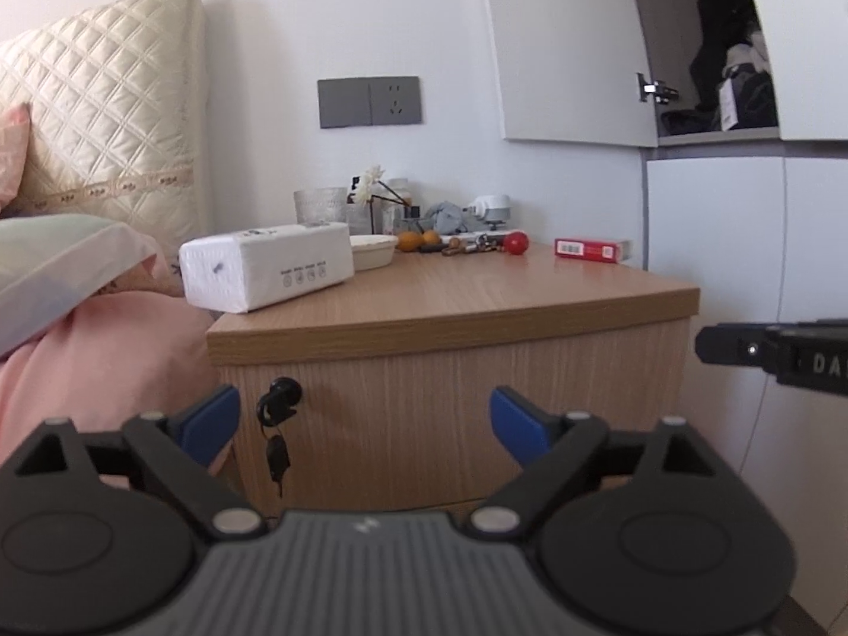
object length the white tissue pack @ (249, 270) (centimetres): 16
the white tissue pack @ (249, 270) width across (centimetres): 6
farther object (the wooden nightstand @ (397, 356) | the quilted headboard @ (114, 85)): quilted headboard
